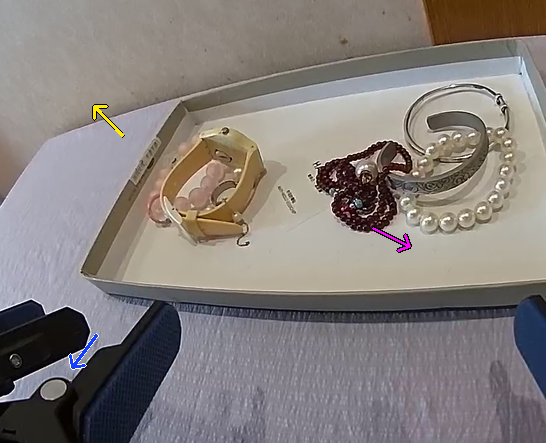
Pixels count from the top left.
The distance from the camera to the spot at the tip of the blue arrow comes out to 25.1 cm.
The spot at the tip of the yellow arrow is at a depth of 53.0 cm.
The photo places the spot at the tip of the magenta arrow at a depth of 19.8 cm.
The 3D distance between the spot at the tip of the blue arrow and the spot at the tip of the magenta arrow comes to 24.1 cm.
